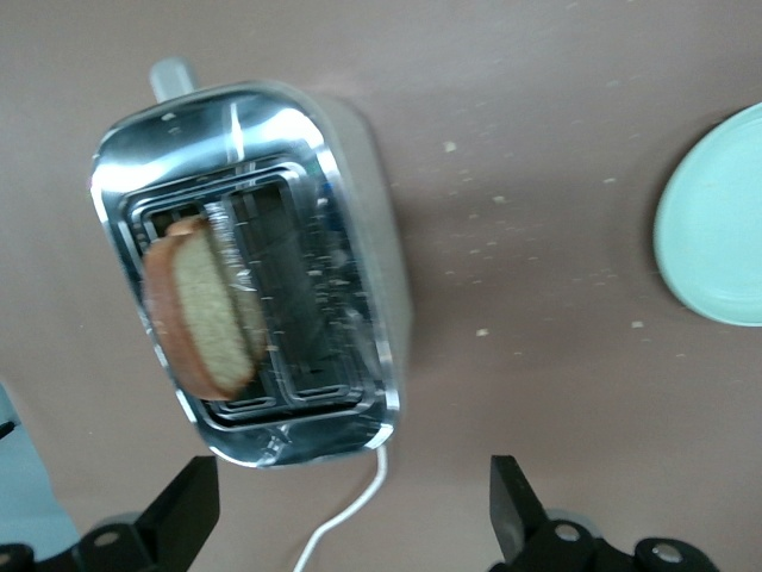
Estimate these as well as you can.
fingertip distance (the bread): 14.0 centimeters
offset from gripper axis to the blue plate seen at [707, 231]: right by 29.9 centimeters and up by 9.3 centimeters
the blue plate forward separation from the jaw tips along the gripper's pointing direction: 25.4 centimeters
